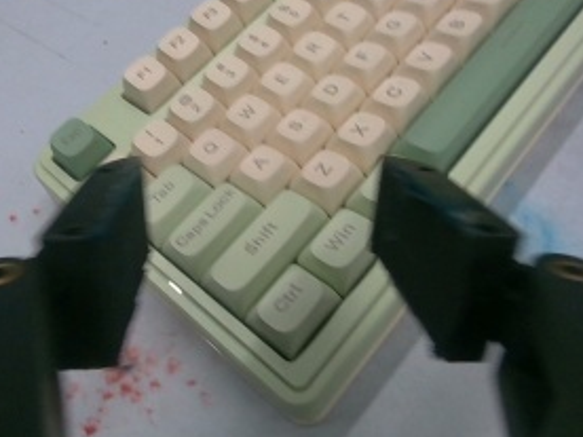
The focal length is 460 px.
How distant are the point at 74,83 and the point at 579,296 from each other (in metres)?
0.248

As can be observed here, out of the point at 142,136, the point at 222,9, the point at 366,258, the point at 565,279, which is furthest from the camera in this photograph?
the point at 222,9

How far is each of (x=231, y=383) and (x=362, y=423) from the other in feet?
0.136

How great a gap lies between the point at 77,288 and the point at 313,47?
0.133m

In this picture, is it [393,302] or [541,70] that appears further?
[541,70]

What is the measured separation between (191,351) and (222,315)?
3.0cm

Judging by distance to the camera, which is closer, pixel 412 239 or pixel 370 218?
pixel 412 239

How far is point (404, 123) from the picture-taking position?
0.155 meters

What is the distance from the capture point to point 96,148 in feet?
0.534

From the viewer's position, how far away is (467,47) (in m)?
0.167

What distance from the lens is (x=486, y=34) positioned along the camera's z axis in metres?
0.172

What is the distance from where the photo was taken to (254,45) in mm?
175

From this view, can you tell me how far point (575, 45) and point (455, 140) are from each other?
6.1 cm

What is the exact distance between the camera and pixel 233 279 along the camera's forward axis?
0.131m

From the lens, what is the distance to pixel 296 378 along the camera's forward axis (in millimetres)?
122

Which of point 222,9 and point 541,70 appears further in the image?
point 222,9

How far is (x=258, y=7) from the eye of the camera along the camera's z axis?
0.192m

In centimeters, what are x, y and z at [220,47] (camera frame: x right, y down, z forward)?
(-2.9, -7.0, 18.5)

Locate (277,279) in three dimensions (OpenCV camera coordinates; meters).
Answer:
(-0.004, 0.018, 0.134)

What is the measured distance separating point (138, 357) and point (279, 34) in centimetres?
13.1

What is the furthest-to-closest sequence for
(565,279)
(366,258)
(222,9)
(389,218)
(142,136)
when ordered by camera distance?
(222,9)
(142,136)
(366,258)
(389,218)
(565,279)

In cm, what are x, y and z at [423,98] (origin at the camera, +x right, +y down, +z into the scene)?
(4.3, -4.0, 15.8)

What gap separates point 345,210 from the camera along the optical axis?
5.51 inches
